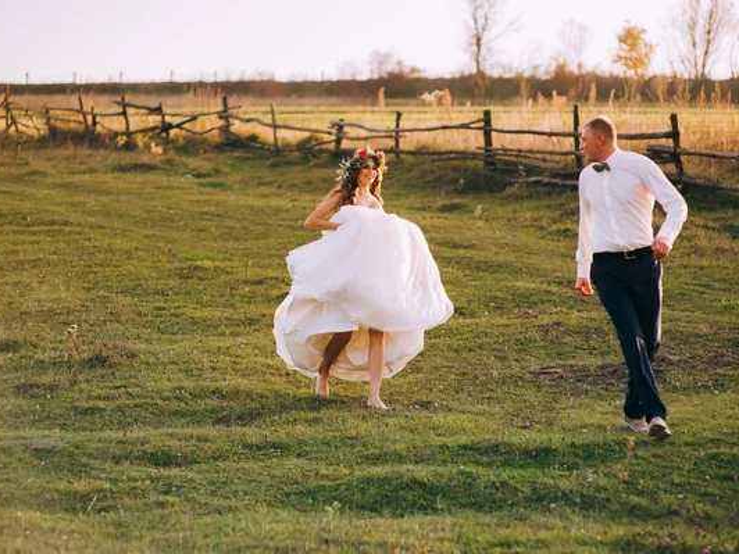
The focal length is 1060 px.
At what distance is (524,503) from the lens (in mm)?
5689

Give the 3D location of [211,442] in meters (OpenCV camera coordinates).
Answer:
(-1.04, 1.09, 7.01)

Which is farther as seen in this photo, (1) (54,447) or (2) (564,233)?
(2) (564,233)

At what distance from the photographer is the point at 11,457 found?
656 centimetres

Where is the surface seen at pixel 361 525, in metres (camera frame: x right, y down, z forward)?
(-0.04, 1.25, 5.35)

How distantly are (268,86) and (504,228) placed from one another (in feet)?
146

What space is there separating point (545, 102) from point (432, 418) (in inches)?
681

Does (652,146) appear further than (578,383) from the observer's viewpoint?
Yes

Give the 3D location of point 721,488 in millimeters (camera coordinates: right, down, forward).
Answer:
(1901, 1140, 5727)

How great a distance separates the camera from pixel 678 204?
6388 millimetres

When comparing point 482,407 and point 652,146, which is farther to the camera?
point 652,146

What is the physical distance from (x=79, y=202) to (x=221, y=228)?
4237 mm

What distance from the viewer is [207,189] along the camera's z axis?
73.8 ft

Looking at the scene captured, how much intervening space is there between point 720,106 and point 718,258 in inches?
217

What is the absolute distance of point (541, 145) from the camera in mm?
21161

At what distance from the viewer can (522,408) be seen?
8085 mm

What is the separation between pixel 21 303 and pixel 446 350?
525 cm

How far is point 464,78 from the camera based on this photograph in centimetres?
5634

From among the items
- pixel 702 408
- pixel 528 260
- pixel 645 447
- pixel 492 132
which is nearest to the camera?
pixel 645 447

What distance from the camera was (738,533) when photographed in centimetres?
504

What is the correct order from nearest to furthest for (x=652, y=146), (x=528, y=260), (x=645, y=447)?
1. (x=645, y=447)
2. (x=528, y=260)
3. (x=652, y=146)

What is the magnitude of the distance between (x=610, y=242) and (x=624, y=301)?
38cm

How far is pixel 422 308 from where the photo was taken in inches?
316
